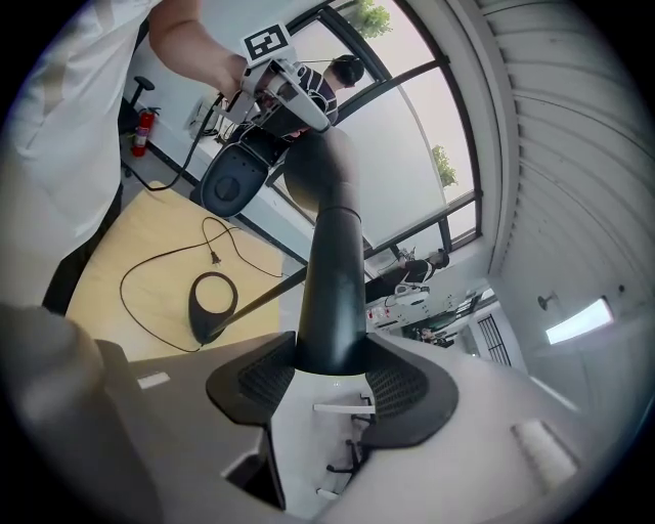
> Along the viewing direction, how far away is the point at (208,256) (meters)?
About 0.420 m.
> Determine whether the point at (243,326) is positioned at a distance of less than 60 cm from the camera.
Yes.
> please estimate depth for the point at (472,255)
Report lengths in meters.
About 2.016 m.
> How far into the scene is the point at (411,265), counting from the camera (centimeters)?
About 180.8 cm.
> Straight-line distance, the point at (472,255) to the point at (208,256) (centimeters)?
About 317.2 cm.
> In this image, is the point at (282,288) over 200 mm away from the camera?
No.
